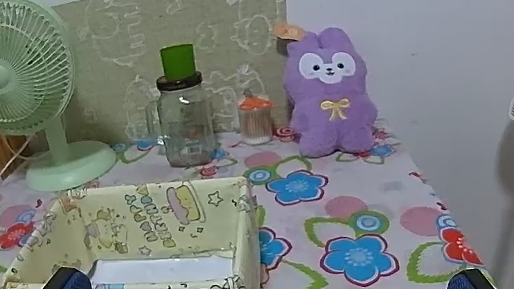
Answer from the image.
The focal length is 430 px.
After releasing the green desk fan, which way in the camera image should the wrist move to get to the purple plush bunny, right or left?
right

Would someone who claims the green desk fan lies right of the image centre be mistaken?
yes

